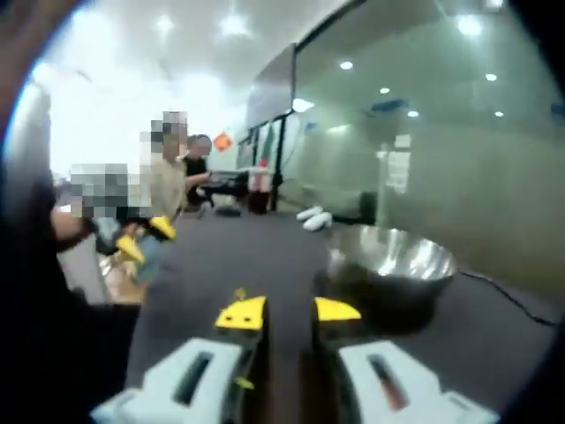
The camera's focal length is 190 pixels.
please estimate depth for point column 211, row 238 It's about 41 centimeters away.
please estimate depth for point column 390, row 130 It's about 63 centimeters away.
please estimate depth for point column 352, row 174 It's about 86 centimeters away.
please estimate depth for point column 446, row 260 It's about 19 centimeters away.
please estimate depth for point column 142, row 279 It's about 20 centimeters away.
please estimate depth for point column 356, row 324 It's about 7 centimeters away.
